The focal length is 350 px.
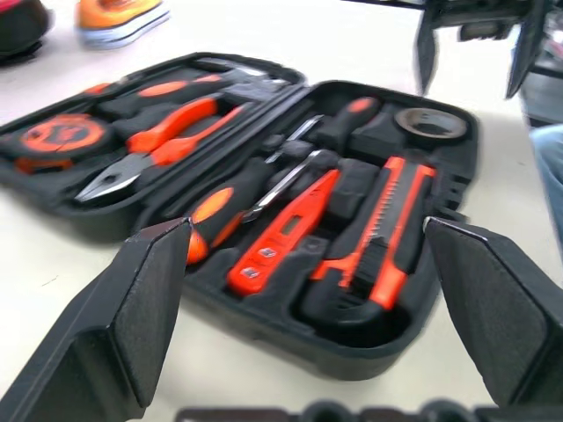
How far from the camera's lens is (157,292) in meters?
0.07

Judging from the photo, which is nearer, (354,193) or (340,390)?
(340,390)

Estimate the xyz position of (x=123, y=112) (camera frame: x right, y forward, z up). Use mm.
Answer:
(-117, 258, 75)

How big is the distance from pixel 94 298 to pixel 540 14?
1.024ft

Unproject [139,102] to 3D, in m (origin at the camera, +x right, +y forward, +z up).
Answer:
(-0.111, 0.271, 0.087)

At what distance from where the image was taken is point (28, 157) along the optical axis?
20.5 cm

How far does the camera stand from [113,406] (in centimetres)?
6.2

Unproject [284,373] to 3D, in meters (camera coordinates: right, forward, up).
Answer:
(0.001, 0.146, -0.067)

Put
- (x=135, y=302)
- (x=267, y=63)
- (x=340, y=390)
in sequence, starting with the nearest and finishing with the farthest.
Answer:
(x=135, y=302) → (x=340, y=390) → (x=267, y=63)

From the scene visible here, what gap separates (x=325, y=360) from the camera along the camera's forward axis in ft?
0.43

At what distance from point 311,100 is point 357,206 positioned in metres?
0.14

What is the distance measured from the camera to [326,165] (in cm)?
22.2

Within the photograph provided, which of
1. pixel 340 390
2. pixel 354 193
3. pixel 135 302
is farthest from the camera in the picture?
pixel 354 193

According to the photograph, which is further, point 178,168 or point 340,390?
point 178,168

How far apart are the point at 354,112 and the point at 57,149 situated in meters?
0.21

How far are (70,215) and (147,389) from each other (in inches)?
5.78

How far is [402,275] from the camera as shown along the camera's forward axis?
15.8cm

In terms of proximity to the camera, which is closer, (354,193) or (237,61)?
(354,193)

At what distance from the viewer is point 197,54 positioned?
0.35m

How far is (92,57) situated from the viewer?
43.1cm

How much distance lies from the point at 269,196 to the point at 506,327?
0.15 meters

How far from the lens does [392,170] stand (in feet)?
0.72

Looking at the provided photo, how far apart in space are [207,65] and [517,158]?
11.55 inches
